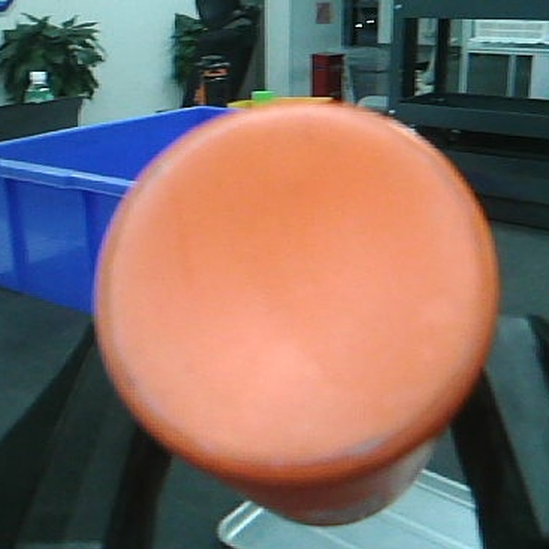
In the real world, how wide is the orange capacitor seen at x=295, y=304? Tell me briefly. About 4.8 centimeters, judging by the image.
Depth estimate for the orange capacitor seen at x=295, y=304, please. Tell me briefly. That's 8.7 centimeters.
